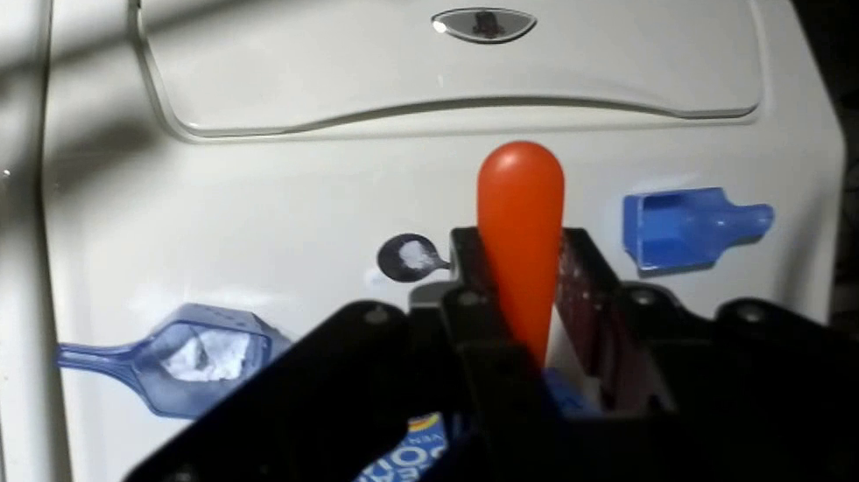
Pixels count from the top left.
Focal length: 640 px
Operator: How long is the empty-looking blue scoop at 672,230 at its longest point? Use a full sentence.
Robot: The length of the empty-looking blue scoop at 672,230 is about 0.118 m.
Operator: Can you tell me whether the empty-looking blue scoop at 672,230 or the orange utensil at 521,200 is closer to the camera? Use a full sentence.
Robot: Depth-wise, of the empty-looking blue scoop at 672,230 and the orange utensil at 521,200, the nearer is the orange utensil.
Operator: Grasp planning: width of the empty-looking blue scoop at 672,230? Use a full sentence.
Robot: The width of the empty-looking blue scoop at 672,230 is 0.069 m.
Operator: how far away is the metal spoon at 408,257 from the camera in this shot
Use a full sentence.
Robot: From the look of it, the metal spoon at 408,257 is 0.511 m from the camera.
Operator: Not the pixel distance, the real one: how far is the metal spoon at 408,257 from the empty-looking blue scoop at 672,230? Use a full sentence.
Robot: As the crow flies, the metal spoon at 408,257 to the empty-looking blue scoop at 672,230 is 0.233 m.
